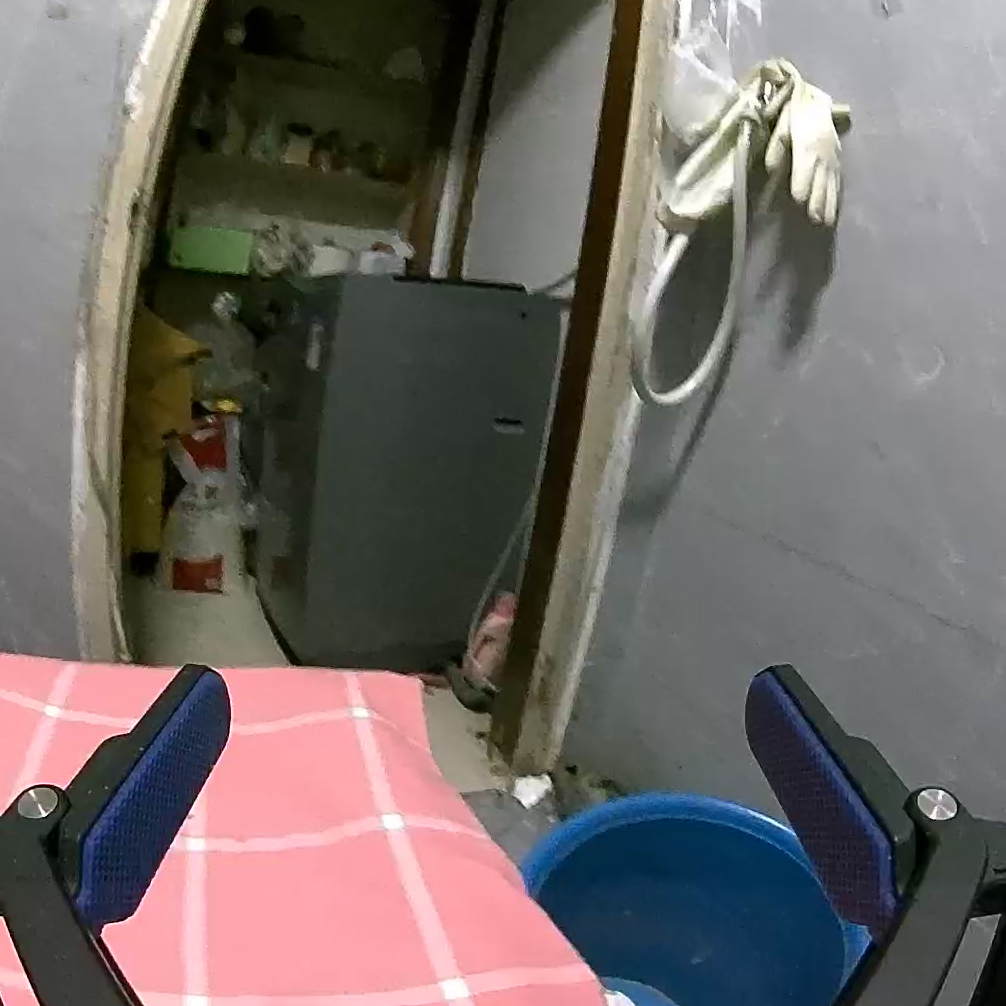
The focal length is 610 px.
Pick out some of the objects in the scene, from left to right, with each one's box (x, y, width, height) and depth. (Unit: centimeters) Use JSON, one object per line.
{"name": "white plastic bag", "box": [158, 414, 84, 179], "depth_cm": 153.2}
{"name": "green box", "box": [168, 225, 87, 50], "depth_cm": 155.6}
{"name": "white plastic bag", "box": [186, 291, 73, 116], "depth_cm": 158.8}
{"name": "gray refrigerator", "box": [252, 275, 313, 396], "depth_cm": 115.7}
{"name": "white plastic bag", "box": [252, 222, 57, 55], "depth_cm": 169.6}
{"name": "white hose", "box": [632, 125, 120, 282], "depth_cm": 72.8}
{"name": "white rubber glove", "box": [660, 89, 91, 140], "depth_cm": 71.5}
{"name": "white plastic bag", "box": [663, 22, 75, 124], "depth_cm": 70.7}
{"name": "white rubber glove", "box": [763, 81, 77, 144], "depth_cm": 60.0}

